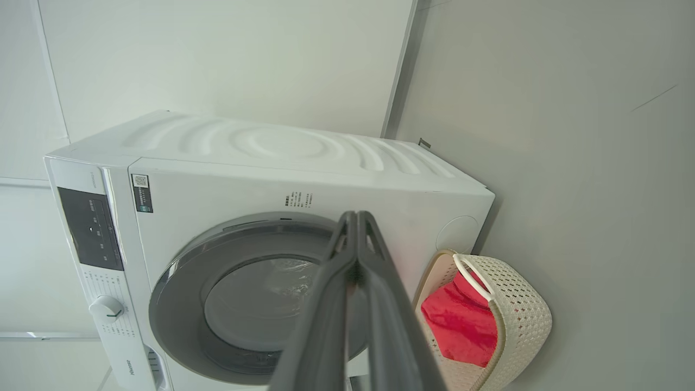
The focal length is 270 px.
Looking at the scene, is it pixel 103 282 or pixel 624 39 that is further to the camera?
pixel 103 282

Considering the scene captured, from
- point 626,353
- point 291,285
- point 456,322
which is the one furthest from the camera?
point 291,285

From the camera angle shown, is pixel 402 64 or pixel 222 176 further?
pixel 402 64

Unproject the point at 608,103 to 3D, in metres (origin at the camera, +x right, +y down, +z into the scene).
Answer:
(0.411, -0.174, 0.392)

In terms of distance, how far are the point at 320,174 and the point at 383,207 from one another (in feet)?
0.46

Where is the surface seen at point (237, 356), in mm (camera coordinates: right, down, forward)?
(-266, 347, 642)

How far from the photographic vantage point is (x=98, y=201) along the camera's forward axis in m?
0.45

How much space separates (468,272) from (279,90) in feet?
2.96

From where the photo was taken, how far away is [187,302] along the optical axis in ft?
1.67

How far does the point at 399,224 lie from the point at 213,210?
0.36m

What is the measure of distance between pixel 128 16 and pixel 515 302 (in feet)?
4.37

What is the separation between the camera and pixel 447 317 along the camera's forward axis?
0.53m

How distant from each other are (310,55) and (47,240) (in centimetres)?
126.8

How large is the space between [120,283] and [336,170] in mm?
494

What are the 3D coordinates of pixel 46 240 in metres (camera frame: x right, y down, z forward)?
(-1.199, 0.102, 1.007)

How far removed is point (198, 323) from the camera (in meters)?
0.55

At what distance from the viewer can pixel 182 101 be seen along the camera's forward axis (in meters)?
0.96

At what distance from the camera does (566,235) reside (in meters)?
0.46

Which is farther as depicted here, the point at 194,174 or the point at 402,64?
the point at 402,64

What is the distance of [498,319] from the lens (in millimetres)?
413

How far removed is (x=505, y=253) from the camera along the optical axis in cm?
58.8

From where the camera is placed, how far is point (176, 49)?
882 millimetres

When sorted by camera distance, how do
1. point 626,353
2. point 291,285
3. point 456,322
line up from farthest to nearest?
point 291,285, point 456,322, point 626,353
